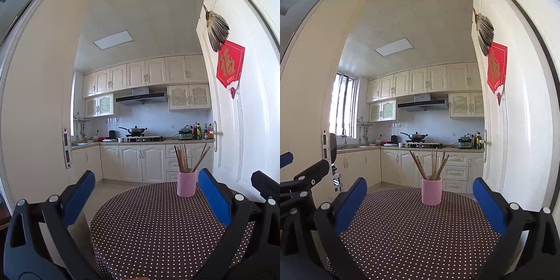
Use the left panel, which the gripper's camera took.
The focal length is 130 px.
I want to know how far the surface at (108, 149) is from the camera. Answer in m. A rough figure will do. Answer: 2.33 m.
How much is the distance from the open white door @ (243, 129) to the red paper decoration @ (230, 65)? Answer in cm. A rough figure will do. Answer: 38 cm.
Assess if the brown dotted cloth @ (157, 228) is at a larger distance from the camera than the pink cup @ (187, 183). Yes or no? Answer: No.
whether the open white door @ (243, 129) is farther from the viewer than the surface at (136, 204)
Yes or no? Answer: Yes.
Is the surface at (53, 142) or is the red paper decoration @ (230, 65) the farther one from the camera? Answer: The red paper decoration @ (230, 65).
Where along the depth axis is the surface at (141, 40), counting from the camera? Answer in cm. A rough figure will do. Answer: 156 cm.
